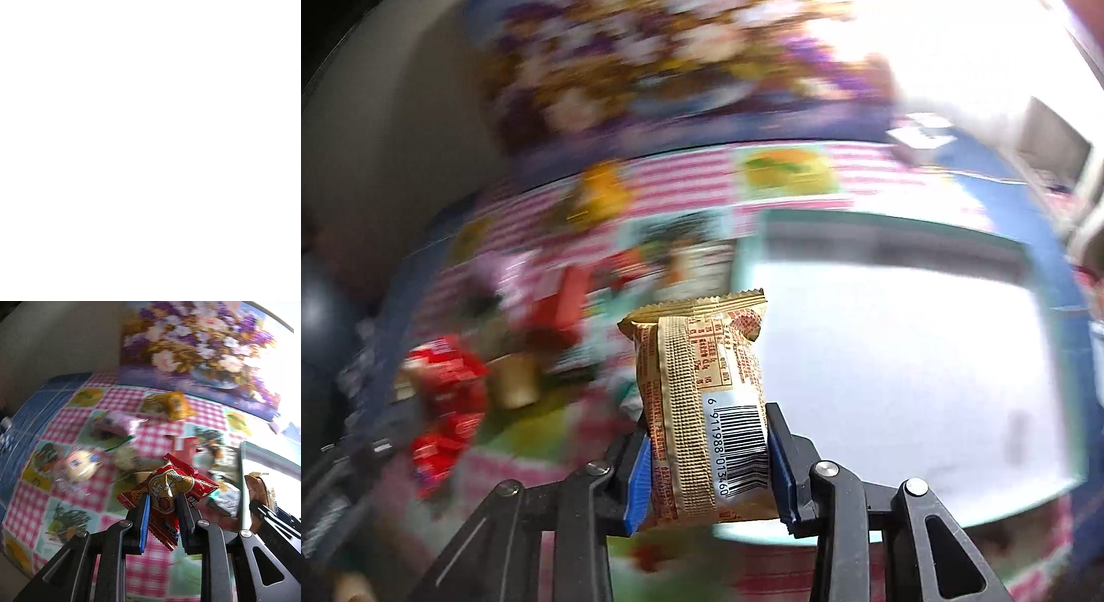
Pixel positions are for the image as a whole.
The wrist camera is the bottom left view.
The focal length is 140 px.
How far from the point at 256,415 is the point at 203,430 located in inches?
10.70

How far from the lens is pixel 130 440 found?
0.926ft

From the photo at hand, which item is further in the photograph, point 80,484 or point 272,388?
point 272,388

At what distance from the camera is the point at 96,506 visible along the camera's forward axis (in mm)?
219

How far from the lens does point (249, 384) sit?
34.3 cm

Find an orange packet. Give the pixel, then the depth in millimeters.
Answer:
(176, 405), 314 millimeters

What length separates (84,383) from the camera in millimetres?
461

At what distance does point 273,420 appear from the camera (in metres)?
0.360

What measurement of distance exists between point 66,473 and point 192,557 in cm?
24.6

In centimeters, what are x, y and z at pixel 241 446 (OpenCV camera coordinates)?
(20.5, -1.4, 27.6)

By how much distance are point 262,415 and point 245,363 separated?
0.202 m

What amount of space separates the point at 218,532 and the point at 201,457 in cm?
23.8

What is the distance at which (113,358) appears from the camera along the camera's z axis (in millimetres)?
470

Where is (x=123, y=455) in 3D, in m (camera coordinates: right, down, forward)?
(-0.048, 0.006, 0.256)

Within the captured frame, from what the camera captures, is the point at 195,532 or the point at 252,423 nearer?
the point at 195,532

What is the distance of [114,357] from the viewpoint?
466mm

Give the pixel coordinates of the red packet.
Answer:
(170, 485)

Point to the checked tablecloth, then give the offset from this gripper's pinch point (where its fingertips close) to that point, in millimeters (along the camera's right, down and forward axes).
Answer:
(69, 421), offset (-230, -126, 209)

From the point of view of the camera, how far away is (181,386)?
0.410m

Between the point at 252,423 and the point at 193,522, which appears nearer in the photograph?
the point at 193,522
